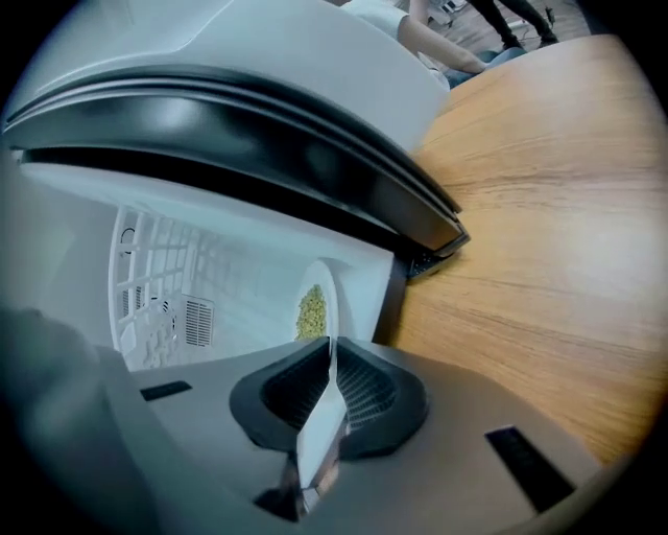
* **nearer item, point (277,320) vs point (480,301):** Point (480,301).
* **range to point (475,216):** 10.2 centimeters.
* **point (403,228) distance to camera:** 8.1 centimeters.
* **point (471,315) depth from viewpoint:** 9.3 centimeters.
* **point (286,339) camera distance:** 28.7 centimeters.
* **distance point (471,315) to point (277,320):** 29.3 centimeters.
